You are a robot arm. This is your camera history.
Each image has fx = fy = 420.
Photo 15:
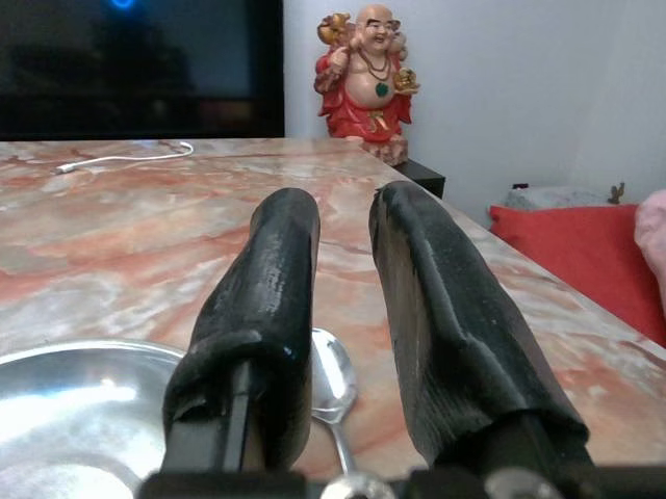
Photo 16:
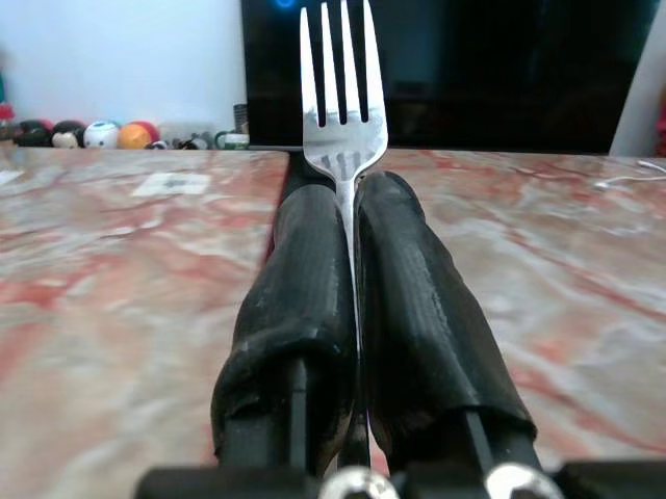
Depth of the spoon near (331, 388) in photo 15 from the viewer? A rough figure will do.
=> About 0.24 m
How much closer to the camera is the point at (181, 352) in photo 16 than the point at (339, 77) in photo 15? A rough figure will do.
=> 0.94 m
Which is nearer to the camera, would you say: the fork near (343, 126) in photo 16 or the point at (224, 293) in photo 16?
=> The fork near (343, 126) in photo 16
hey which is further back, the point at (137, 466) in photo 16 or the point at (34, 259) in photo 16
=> The point at (34, 259) in photo 16
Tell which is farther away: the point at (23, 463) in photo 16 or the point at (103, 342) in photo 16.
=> The point at (103, 342) in photo 16
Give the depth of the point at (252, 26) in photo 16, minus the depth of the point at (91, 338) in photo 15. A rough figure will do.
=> 0.81 m
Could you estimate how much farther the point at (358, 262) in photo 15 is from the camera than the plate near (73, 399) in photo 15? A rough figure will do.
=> About 0.19 m
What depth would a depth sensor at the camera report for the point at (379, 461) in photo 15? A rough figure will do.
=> About 0.21 m
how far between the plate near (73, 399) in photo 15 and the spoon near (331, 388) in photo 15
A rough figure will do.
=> About 0.14 m
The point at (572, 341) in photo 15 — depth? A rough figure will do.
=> About 0.32 m
